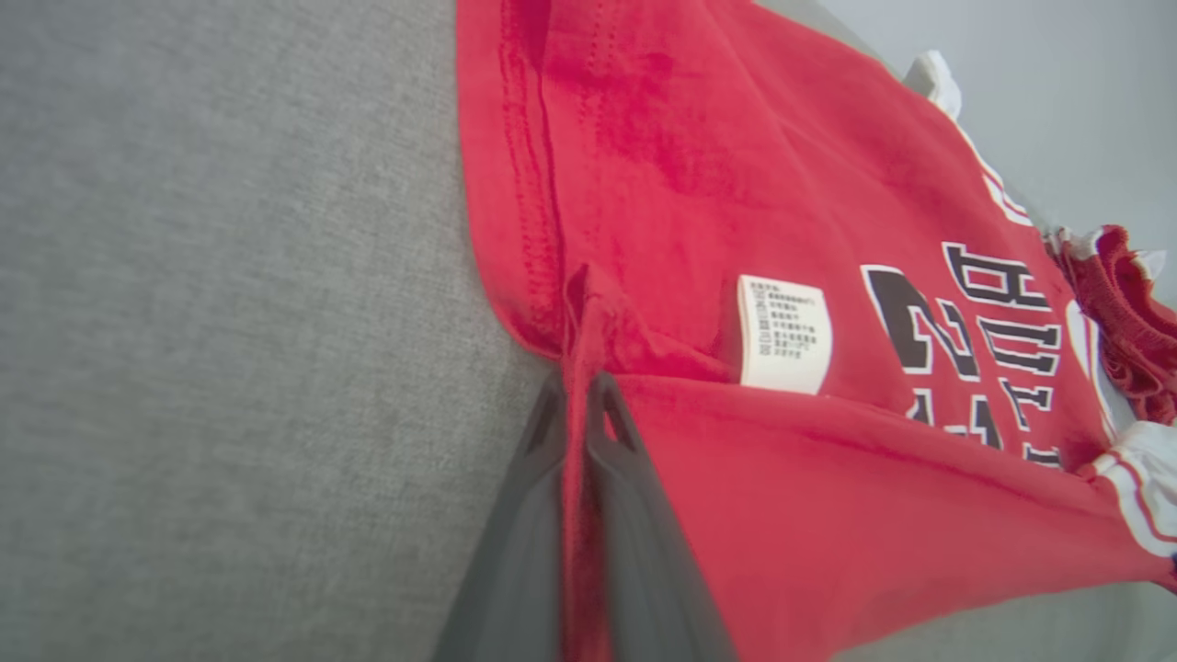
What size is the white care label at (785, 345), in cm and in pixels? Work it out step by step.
Actual size ≈ 3.1 cm
Edge pixels: (785, 282), (785, 390)
Apparent size = 390 − 282 = 108 px
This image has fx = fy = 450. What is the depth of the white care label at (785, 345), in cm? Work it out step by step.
Depth = focal length × actual size / apparent size = 450 × 3.1 / 108 = 12.9 cm
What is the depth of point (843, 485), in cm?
13.4
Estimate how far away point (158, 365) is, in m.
0.071
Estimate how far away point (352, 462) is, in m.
0.082
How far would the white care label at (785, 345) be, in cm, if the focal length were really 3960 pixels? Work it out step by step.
Depth = focal length × actual size / apparent size = 3960 × 3.1 / 108 = 113.7 cm
